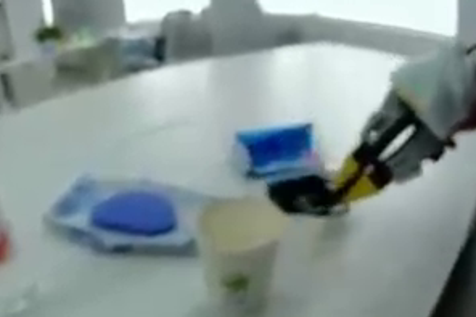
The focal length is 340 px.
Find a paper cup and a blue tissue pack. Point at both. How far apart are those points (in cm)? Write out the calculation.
Paper cup: pixel (238, 229), depth ≈ 27.1 cm
Blue tissue pack: pixel (270, 152), depth ≈ 50.9 cm
Offset across the image ≈ 13.1 cm
Depth offset = 50.9 - 27.1 = 23.8 cm
Total distance = sqrt(offset across the image^2 + depth offset^2) = sqrt(13.1^2 + 23.8^2) = 27.2 cm
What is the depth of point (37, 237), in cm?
40.0
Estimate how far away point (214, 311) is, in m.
0.29
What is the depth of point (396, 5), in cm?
178.2
